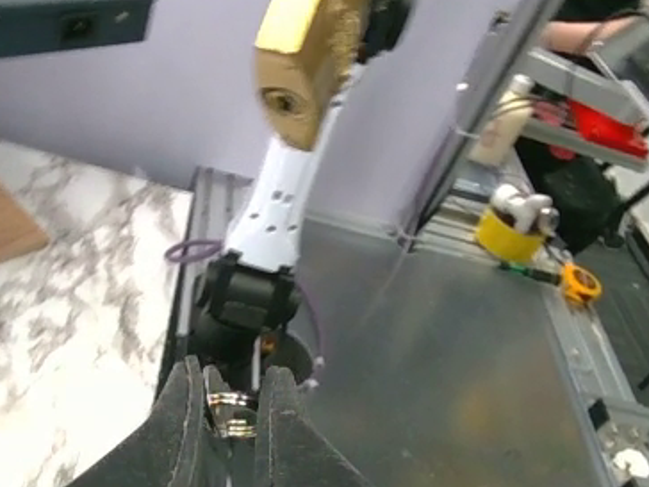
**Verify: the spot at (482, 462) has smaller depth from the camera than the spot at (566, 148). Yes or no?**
yes

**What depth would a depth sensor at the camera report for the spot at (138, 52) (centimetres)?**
82.1 cm

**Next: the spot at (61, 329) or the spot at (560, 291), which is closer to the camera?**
the spot at (61, 329)

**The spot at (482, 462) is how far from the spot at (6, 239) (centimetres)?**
55.3 cm

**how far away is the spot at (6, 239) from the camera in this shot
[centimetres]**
70.9 cm

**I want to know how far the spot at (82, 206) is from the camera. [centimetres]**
80.7 cm

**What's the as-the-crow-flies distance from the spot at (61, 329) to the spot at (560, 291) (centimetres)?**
70.8 cm

